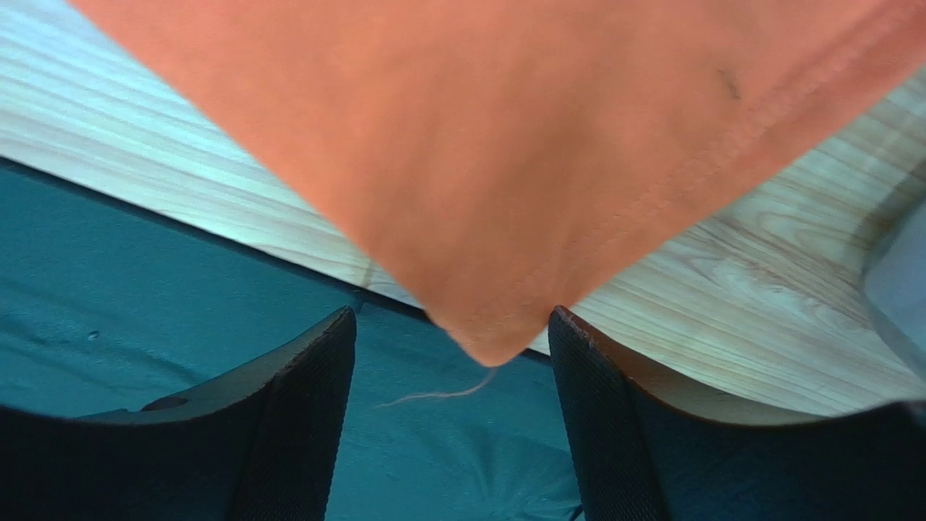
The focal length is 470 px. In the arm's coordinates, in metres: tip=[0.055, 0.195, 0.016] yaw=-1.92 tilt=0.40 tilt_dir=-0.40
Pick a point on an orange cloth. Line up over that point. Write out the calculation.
Orange cloth: pixel (512, 136)
Going straight down, the gripper lands at: (455, 305)
Error right in the picture ≈ 0.017 m
Error up in the picture ≈ 0.055 m
Picture right, in the arm's axes = (cos(yaw), sin(yaw)) = (cos(-1.92), sin(-1.92)) = (-0.342, -0.940)
Picture up, in the arm's axes = (-sin(yaw), cos(yaw)) = (0.940, -0.342)
Move = error right * picture right + error up * picture up = 0.017 * (-0.342, -0.940) + 0.055 * (0.940, -0.342) = (0.046, -0.035) m
Target = tip + move = (0.055, 0.195) + (0.046, -0.035) = (0.101, 0.160) m
Distance to move = sqrt(0.046^2 + (-0.035)^2) = 0.058 m
Lined up before the move (within 0.02 m)? 0.058 >= 0.02, so no
